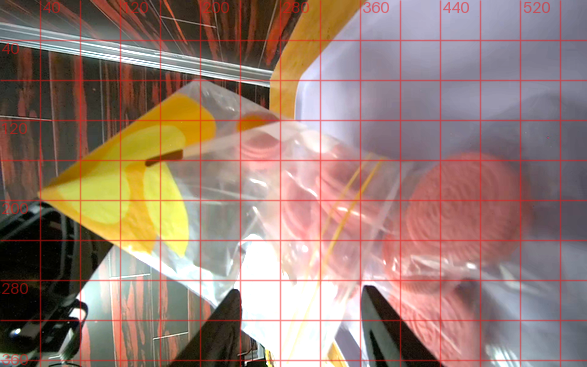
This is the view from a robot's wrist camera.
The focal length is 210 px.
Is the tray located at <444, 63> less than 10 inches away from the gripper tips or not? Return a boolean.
true

